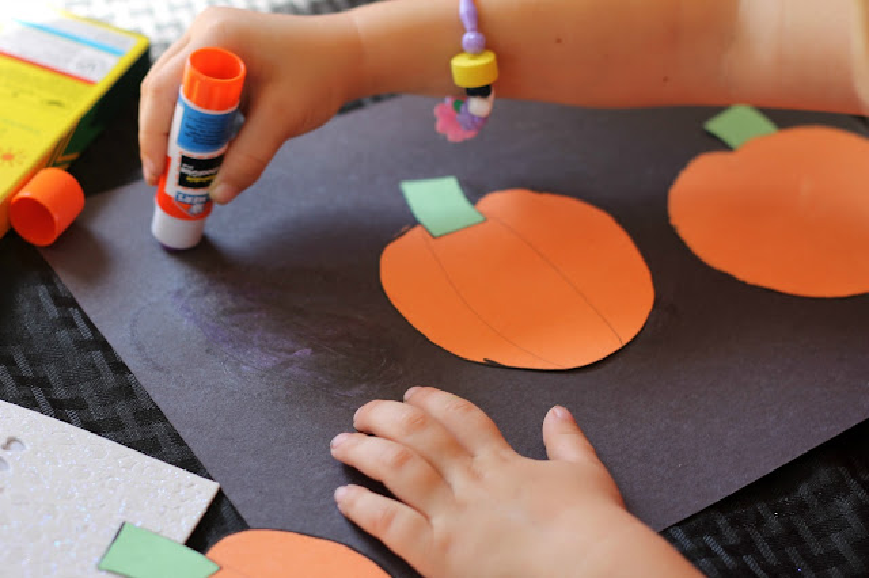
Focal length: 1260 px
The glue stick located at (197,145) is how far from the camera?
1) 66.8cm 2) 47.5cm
2
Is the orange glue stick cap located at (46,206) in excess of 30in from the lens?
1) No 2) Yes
1
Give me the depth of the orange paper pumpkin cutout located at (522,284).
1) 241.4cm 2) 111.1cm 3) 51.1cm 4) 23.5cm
3
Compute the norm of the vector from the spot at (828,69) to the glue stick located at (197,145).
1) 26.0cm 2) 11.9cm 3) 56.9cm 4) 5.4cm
1
